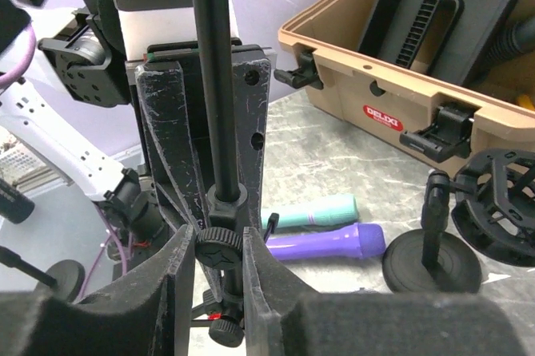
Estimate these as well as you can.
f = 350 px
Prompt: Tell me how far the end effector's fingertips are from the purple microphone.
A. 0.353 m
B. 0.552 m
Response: A

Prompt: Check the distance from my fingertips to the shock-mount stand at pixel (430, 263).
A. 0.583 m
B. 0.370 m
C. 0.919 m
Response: B

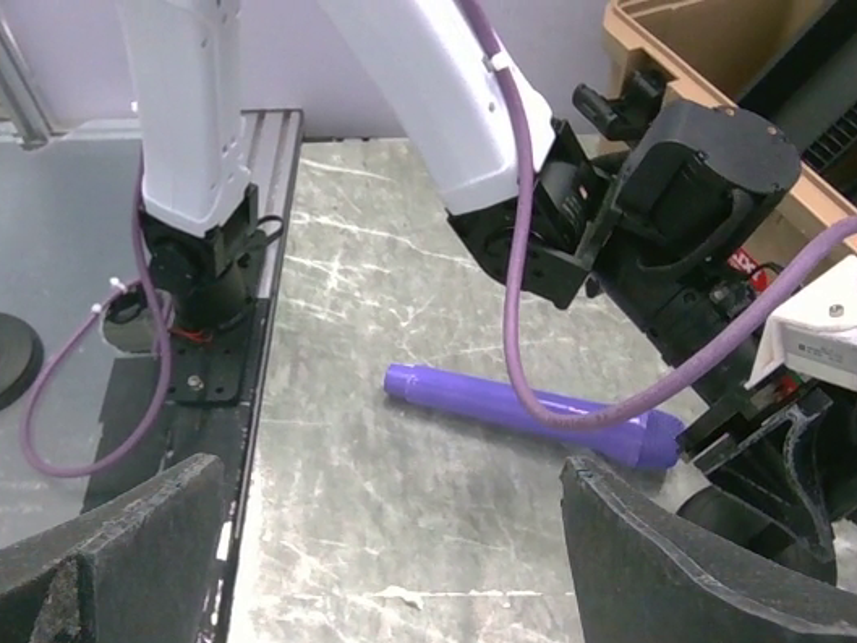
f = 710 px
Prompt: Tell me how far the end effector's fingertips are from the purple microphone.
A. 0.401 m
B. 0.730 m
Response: A

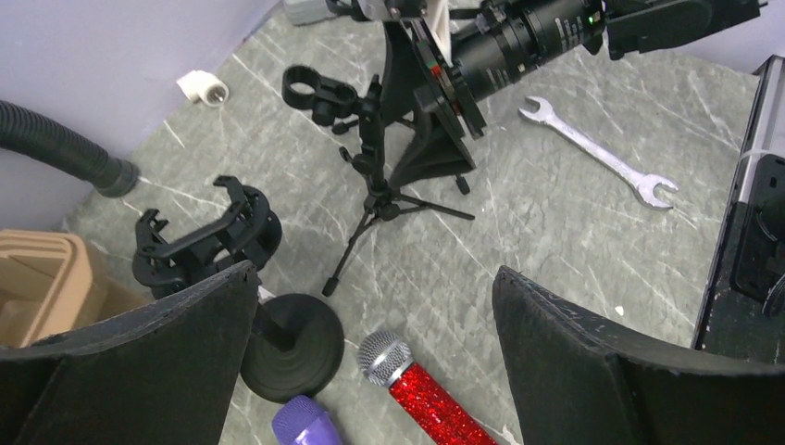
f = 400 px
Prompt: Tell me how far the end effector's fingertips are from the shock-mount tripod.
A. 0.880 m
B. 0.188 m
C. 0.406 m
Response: B

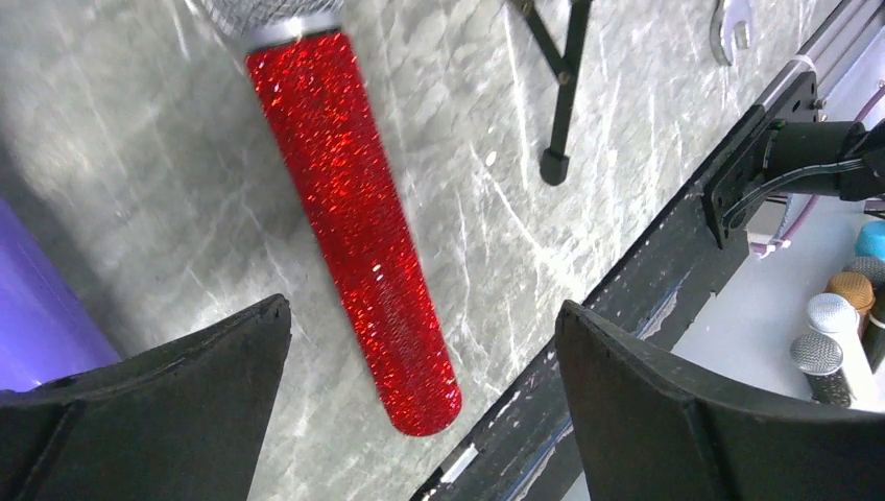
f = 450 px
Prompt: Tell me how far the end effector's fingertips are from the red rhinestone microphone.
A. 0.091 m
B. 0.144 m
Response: A

